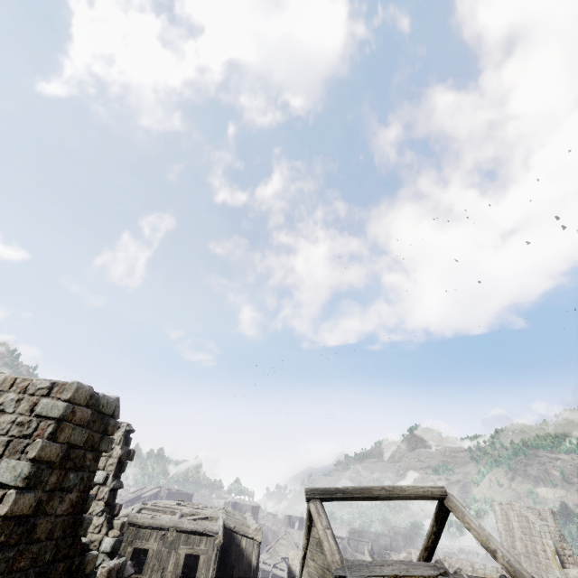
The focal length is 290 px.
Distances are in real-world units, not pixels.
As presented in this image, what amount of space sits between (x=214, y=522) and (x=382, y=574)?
40.7ft

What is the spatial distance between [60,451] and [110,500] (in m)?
5.67

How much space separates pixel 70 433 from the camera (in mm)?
6371

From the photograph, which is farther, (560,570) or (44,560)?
(560,570)

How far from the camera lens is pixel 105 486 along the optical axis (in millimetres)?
10117

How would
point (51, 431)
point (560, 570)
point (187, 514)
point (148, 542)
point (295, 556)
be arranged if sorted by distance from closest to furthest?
1. point (51, 431)
2. point (148, 542)
3. point (187, 514)
4. point (295, 556)
5. point (560, 570)

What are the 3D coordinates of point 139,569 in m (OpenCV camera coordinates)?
(-8.43, 15.81, 16.30)

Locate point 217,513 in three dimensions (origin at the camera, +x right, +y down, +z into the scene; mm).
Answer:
(-4666, 14585, 18781)

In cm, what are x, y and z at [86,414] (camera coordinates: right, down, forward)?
(-476, 294, 678)

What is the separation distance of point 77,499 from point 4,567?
154cm

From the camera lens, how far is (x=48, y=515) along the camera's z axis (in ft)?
19.8

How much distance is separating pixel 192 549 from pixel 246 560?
371cm

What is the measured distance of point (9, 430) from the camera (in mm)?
6039

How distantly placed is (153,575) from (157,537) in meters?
1.30

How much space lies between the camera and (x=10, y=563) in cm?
533

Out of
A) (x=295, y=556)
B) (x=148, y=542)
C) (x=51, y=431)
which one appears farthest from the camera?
(x=295, y=556)

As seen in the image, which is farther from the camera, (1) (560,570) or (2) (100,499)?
(1) (560,570)

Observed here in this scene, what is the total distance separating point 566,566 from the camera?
24.4m

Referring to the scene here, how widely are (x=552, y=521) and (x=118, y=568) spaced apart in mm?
45945

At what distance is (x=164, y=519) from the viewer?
14.0 metres

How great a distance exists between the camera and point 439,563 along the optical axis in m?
7.77

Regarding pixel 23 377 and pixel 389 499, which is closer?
pixel 23 377

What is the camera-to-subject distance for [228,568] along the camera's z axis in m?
15.1
